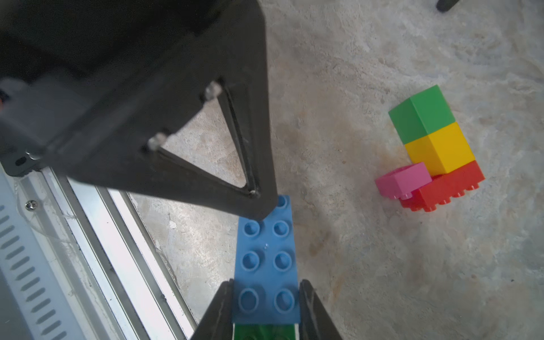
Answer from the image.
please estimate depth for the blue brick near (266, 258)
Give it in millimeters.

98

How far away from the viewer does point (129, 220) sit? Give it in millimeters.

200

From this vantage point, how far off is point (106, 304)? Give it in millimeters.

188

